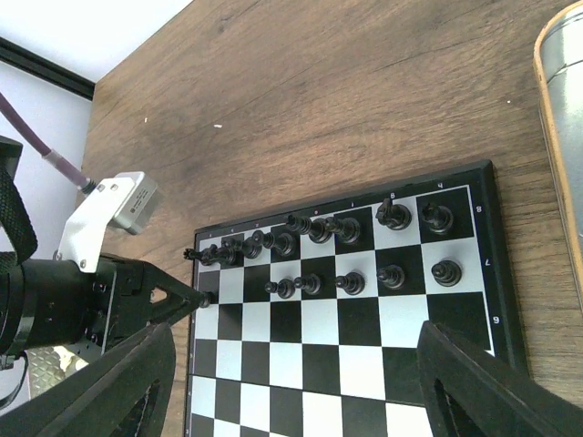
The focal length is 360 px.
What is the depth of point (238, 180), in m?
0.374
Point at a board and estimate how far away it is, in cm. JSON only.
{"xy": [302, 364], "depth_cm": 26.0}
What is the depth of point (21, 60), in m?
0.655
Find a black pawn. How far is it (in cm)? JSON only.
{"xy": [446, 272], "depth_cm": 20.7}
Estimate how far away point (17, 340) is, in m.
0.200
